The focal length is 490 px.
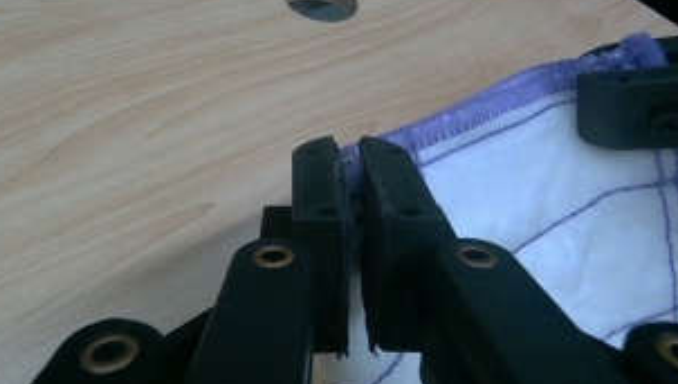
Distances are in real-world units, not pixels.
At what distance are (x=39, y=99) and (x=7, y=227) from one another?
7.1 cm

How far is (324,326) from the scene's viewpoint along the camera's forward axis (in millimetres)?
81

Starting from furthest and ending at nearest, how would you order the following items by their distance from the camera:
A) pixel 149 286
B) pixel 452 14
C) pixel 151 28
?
1. pixel 452 14
2. pixel 151 28
3. pixel 149 286

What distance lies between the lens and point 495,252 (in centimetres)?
7.4

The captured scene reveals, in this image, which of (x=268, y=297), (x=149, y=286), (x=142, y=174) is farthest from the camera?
(x=142, y=174)

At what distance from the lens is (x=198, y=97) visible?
0.801 feet

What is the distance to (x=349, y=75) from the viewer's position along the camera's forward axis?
0.912 ft

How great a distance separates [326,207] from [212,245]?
0.430 ft

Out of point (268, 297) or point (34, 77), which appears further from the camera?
point (34, 77)

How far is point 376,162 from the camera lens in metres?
0.094

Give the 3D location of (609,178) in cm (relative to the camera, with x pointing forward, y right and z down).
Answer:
(14.5, 7.7, -0.4)

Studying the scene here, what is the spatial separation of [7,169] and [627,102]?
0.745 ft

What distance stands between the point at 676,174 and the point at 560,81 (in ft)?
0.144

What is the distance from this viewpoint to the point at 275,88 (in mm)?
259

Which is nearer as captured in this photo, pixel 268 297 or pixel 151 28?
pixel 268 297

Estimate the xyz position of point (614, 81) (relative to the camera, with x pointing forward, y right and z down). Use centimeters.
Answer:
(13.1, 7.2, -2.9)

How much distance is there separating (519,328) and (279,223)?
44 mm

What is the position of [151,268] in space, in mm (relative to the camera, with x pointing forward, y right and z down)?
(189, -74, 30)

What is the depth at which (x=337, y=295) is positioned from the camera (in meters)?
0.080

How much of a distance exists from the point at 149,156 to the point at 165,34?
0.088 metres

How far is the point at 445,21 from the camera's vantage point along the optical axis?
12.97 inches

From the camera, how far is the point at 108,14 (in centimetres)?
26.5
